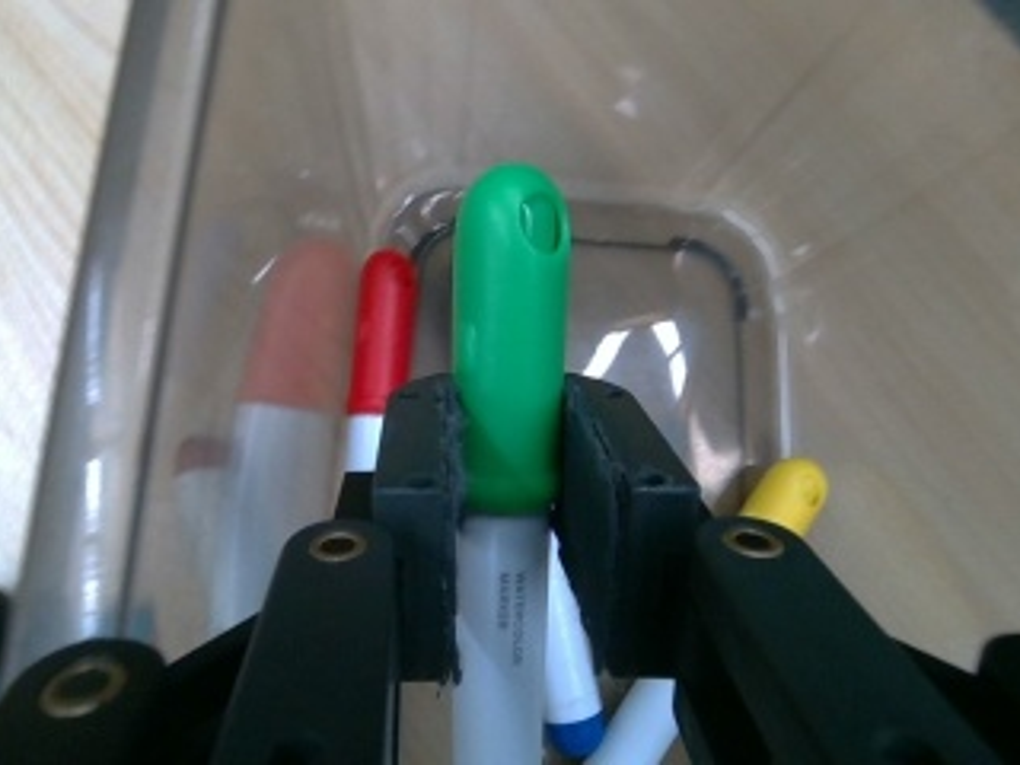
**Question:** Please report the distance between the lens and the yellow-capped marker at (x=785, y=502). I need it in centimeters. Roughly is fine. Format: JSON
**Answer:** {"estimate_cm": 18}

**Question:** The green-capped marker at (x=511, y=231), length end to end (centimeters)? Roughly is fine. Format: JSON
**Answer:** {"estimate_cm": 5}

